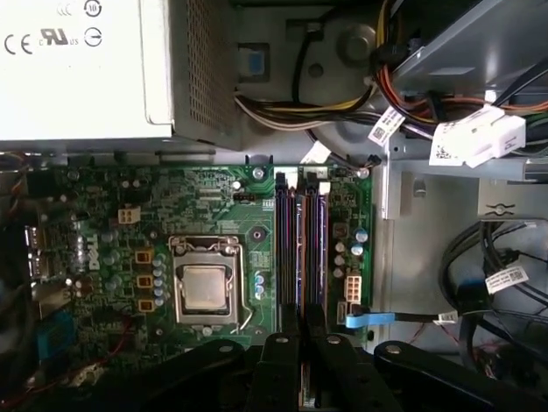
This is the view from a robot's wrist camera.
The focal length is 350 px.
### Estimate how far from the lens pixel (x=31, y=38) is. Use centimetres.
9.6 cm

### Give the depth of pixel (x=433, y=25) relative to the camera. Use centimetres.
14.2 cm

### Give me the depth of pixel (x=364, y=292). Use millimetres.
250 mm

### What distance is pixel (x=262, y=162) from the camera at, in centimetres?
24.8 cm

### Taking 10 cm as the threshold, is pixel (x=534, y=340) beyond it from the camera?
yes

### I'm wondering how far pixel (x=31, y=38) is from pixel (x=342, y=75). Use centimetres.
19.1 cm

